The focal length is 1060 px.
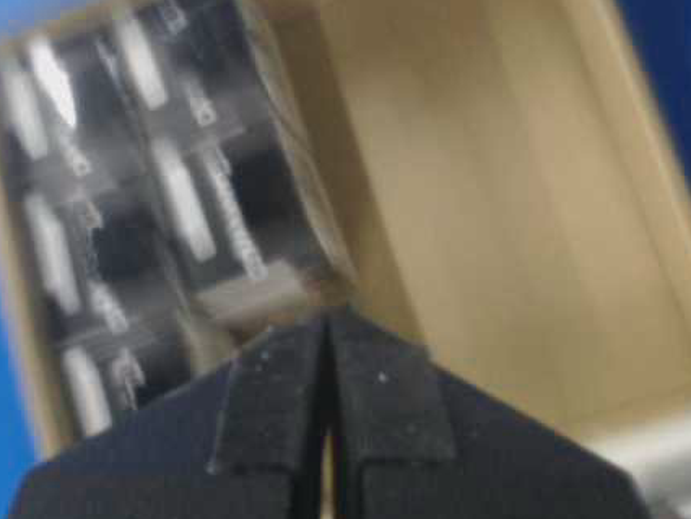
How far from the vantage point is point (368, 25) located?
16.79 inches

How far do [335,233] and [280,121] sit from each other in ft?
0.16

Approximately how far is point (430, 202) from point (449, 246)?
19 millimetres

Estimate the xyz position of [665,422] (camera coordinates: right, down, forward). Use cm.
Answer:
(9.4, 4.8, 31.5)

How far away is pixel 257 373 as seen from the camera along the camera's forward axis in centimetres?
12.0

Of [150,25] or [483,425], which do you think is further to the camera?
[150,25]

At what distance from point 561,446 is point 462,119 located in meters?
0.33

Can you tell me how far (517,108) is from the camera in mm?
409

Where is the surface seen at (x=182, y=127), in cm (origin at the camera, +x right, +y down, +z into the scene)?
(-5.8, -4.7, 38.0)

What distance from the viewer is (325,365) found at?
0.14 m

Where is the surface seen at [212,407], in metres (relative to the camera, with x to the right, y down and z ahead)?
(-0.014, 0.015, 0.108)

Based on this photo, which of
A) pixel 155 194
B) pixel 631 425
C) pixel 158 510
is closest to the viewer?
pixel 158 510

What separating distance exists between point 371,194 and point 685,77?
0.12 m

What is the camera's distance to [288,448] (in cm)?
10.0

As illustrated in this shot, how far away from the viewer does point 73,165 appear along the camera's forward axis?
1.261 feet

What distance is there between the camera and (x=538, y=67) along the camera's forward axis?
0.41 metres

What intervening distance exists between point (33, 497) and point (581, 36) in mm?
346

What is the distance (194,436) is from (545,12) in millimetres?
346

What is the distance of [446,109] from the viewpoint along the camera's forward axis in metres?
0.41

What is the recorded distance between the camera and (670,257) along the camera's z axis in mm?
369

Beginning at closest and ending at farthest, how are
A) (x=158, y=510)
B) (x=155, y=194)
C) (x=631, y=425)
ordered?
(x=158, y=510)
(x=631, y=425)
(x=155, y=194)

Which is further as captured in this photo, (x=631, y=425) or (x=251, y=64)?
(x=251, y=64)
